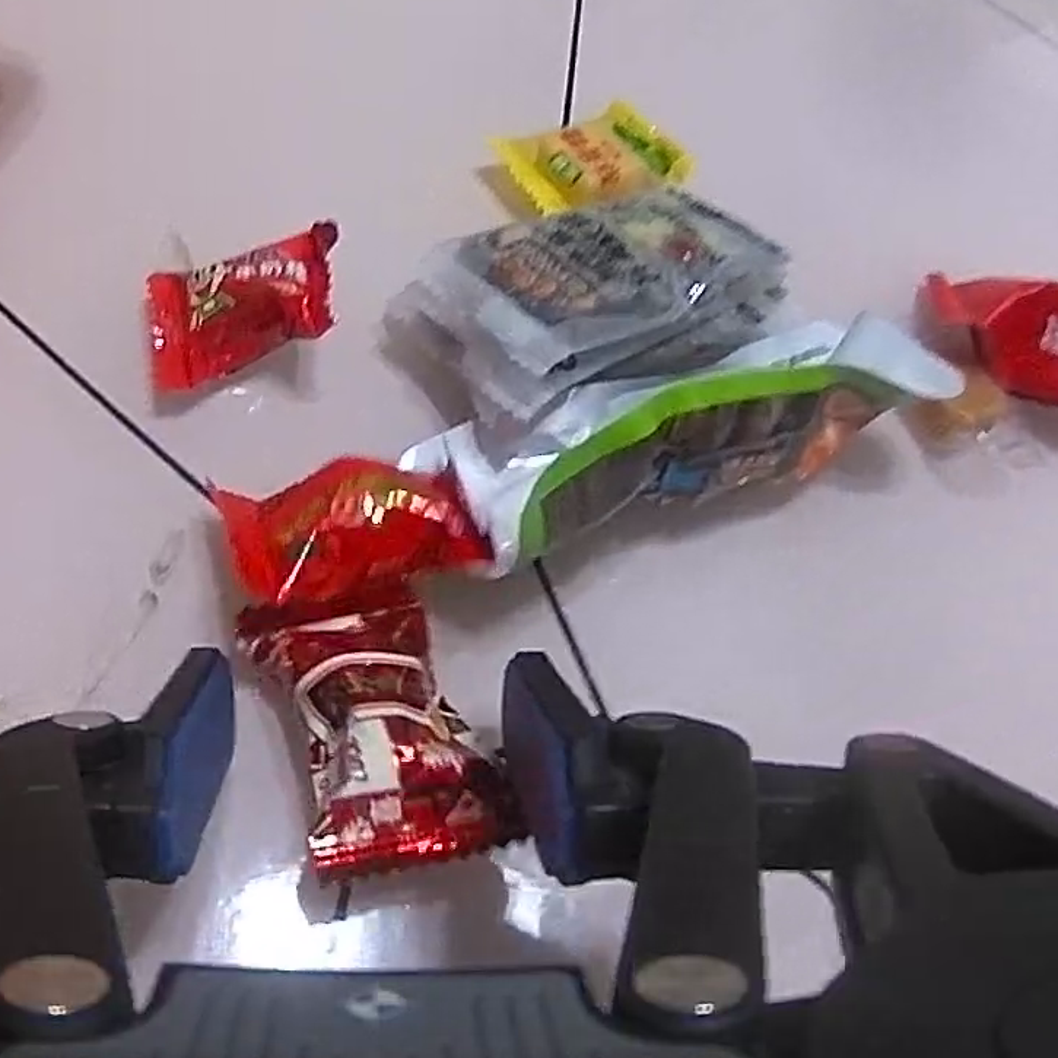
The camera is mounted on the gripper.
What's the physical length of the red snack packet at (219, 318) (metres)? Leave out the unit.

0.037

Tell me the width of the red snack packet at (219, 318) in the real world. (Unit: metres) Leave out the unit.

0.021

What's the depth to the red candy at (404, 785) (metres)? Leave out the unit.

0.142

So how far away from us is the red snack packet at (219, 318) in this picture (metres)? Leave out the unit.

0.208

